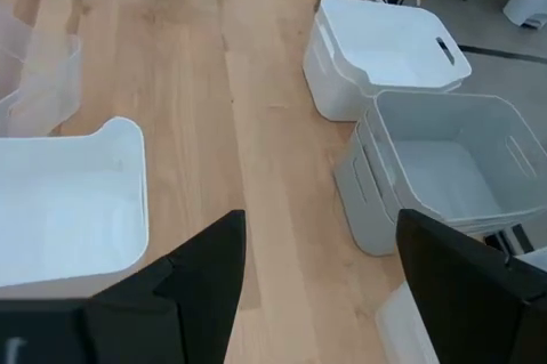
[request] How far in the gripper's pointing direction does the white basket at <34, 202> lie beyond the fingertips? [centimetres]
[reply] The forward offset of the white basket at <34, 202> from the gripper's fingertips along the approach axis is 20.3 centimetres.
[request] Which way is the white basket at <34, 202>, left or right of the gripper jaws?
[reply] To reach the white basket at <34, 202>, the hand has to go left.
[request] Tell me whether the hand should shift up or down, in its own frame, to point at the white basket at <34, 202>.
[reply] To aim directly at the white basket at <34, 202>, the end effector must shift, in its own frame, down.
